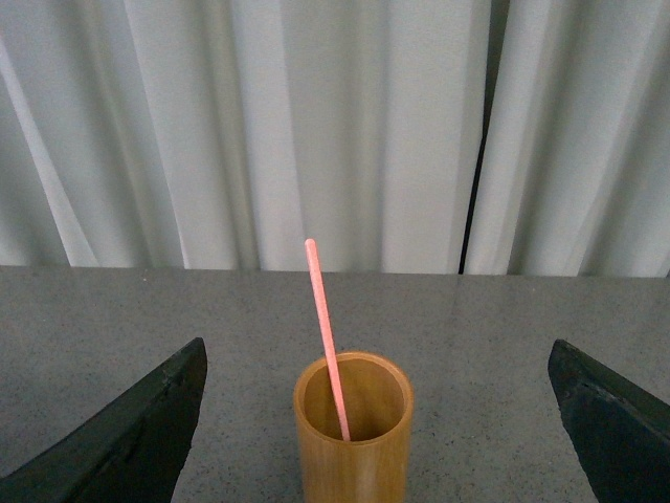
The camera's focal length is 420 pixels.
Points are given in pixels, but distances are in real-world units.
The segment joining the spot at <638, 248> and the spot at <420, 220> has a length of 339 mm.
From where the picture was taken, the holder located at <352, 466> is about 258 mm away.
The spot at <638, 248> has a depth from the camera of 628 mm.
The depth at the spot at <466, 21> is 468 mm.
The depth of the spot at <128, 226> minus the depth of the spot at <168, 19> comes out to 190 mm.
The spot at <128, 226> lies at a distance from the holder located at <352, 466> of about 563 mm.
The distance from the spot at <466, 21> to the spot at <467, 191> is 216 mm.
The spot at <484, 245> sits 633 mm from the camera.
